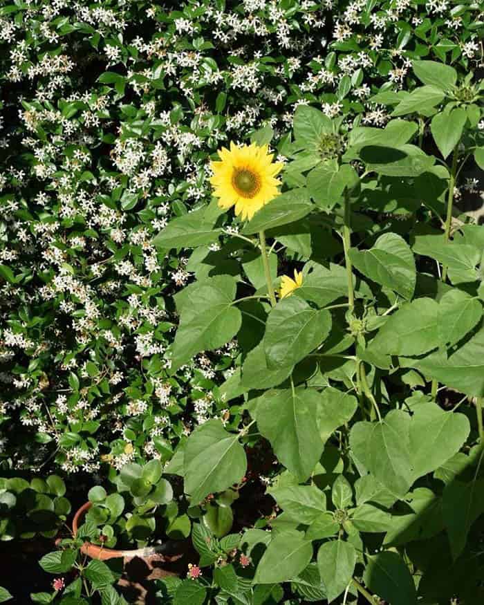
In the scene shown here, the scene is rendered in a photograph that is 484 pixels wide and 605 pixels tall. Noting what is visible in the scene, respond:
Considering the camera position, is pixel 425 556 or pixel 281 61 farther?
pixel 281 61

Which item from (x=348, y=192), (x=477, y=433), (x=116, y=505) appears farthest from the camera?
(x=116, y=505)

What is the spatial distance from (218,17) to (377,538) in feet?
6.39

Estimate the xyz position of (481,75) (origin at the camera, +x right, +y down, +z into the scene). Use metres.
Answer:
(1.10, -1.04, 3.25)

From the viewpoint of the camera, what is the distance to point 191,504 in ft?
5.80

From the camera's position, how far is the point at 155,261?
290cm

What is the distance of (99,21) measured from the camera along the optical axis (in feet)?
8.91

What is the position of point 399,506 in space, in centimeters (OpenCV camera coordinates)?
(43, 55, 192)

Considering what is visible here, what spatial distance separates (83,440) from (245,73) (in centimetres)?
171

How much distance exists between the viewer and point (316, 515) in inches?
73.4

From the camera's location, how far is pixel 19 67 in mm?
2762

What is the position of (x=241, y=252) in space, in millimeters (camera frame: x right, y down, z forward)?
(-1, -154, 2205)

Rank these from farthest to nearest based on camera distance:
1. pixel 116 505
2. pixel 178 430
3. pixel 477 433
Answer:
pixel 178 430 > pixel 116 505 > pixel 477 433

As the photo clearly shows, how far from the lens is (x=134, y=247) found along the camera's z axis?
9.51ft

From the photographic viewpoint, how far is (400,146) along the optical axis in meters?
2.00

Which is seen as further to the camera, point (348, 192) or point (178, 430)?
point (178, 430)

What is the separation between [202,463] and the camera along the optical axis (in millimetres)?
1874

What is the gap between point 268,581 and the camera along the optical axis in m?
1.81

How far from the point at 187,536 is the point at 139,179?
1.37 metres

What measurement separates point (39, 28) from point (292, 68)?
0.99 meters

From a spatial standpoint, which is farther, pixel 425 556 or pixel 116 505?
pixel 116 505

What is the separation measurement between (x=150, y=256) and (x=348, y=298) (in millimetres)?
1247

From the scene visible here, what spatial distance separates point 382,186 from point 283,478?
91 centimetres
